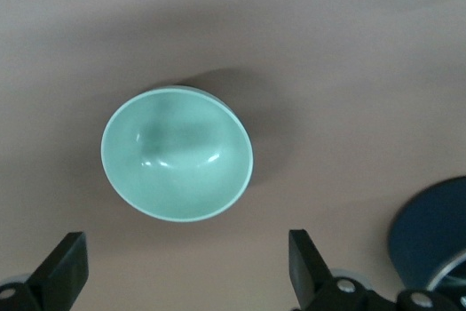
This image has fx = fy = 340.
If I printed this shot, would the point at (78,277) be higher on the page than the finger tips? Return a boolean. false
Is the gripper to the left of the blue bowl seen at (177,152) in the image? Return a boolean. false
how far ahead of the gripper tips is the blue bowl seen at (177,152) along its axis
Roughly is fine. 8 in
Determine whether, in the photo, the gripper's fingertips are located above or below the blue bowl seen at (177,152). below
